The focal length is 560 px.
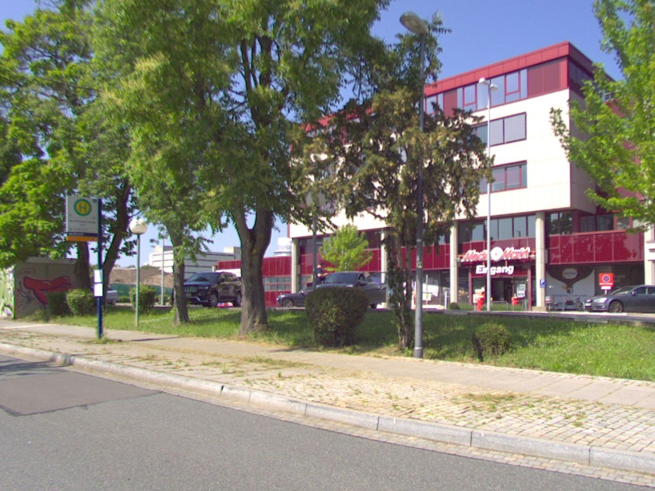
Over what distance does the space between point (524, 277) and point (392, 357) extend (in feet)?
113

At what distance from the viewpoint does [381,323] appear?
578 inches

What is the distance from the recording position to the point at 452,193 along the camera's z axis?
10.6 m

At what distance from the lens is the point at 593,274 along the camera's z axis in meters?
41.0

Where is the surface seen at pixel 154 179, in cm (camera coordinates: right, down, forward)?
(-452, -167, 1532)

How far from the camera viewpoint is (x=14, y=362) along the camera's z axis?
11636 mm

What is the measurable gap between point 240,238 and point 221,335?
263 cm

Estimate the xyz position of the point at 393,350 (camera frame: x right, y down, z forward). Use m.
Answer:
(1.31, 2.01, 10.95)

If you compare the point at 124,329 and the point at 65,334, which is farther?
the point at 124,329

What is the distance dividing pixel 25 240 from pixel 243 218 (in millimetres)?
13803

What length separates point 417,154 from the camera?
8957 mm

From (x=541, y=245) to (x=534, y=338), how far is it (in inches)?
1249

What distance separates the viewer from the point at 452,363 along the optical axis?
9.20 m

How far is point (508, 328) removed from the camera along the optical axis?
1190cm

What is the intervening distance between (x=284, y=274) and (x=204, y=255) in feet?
150

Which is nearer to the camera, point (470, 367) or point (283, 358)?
point (470, 367)

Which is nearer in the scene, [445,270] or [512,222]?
[512,222]

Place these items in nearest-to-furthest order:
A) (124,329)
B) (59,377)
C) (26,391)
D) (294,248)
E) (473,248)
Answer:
(26,391) < (59,377) < (124,329) < (473,248) < (294,248)

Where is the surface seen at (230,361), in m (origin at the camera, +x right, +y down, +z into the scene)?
(-1.70, 2.01, 10.06)

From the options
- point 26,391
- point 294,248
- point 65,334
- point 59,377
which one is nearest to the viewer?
point 26,391

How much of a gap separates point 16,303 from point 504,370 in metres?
25.1

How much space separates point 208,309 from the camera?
84.5ft

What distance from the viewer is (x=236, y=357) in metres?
10.8
